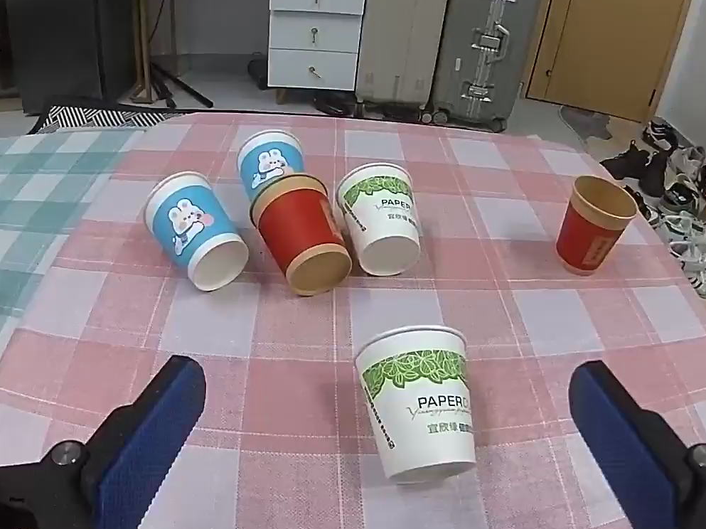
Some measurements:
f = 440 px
### Looking from the bottom of the picture upward, is the green-leaf paper cup at (411,370) seen earlier than the red cup at (292,219)?
Yes.

### Picture this frame reflected across its vertical center line. On which side of the red cup at (292,219), right or left, does the green-leaf paper cup at (411,370) land?
Left.

### Putting the red cup at (292,219) and the green-leaf paper cup at (411,370) in a lunchbox without changing their sideways order in the image, on which side does the green-leaf paper cup at (411,370) end up: left or right?
Right.

